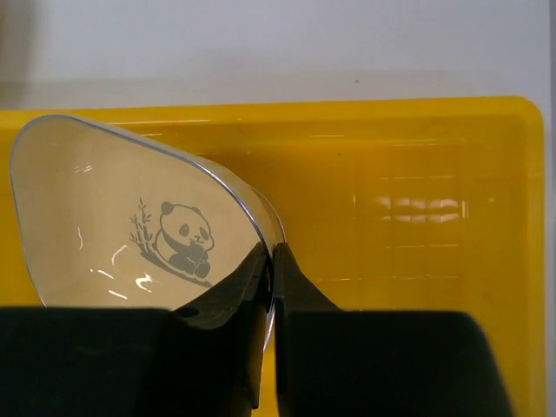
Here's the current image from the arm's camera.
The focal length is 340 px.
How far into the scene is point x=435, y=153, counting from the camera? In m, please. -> It's 0.262 m away.
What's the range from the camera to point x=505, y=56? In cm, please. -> Depth: 26.3 cm.
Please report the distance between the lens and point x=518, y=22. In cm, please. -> 26.3 cm or so.
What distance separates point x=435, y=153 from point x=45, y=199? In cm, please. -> Roughly 26.0 cm.
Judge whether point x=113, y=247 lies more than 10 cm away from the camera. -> Yes
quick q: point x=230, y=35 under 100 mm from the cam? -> No
